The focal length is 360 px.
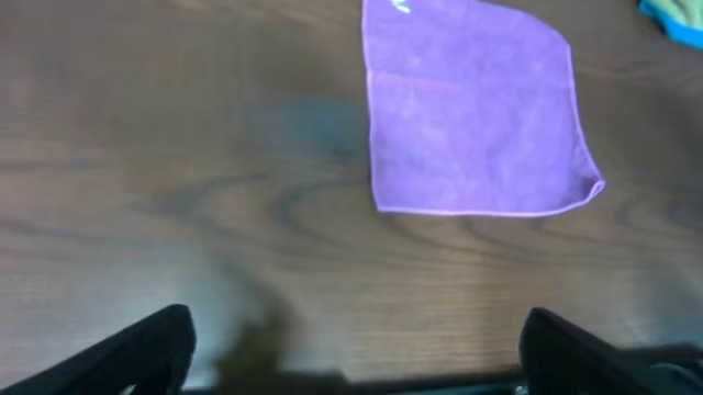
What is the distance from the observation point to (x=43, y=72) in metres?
0.33

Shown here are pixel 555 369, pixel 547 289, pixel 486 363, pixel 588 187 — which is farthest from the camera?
pixel 588 187

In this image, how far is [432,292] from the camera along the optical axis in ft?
1.22

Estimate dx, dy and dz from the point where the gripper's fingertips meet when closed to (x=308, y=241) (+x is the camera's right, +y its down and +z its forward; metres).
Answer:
(-0.045, 0.009, 0.256)

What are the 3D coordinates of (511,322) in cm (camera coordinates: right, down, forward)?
(17.1, 13.5, 38.8)

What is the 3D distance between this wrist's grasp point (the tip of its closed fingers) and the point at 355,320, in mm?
264

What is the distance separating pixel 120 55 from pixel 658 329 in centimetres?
68.4

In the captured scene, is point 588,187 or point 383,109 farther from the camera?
point 588,187

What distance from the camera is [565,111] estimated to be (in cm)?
47.8

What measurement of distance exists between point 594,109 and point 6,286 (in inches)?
26.84

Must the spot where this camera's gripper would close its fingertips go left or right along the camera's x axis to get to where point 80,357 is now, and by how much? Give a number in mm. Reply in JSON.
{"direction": "left", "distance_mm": 49}

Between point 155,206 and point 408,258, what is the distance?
0.25 metres

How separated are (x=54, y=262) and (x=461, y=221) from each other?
387 millimetres

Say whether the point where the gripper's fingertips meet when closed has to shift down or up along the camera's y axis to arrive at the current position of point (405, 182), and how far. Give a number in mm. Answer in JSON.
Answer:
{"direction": "up", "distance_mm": 51}

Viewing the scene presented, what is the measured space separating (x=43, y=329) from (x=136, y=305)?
67mm

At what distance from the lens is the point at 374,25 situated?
430 mm

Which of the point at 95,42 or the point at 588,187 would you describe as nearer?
the point at 95,42

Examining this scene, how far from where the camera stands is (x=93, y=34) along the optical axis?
13.56 inches

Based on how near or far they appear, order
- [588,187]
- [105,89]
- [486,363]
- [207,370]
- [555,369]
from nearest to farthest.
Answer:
[555,369] < [207,370] < [105,89] < [486,363] < [588,187]

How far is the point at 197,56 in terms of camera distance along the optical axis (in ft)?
1.20

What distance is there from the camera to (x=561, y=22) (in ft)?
1.72

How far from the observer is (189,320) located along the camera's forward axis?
94 millimetres

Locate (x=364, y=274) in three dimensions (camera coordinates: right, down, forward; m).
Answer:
(0.010, 0.077, 0.359)

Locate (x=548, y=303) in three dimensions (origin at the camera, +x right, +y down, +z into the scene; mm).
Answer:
(222, 120, 406)

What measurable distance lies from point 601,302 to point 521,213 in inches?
5.77

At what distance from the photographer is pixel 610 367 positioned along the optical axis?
6.4 centimetres

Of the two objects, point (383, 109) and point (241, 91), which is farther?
point (383, 109)
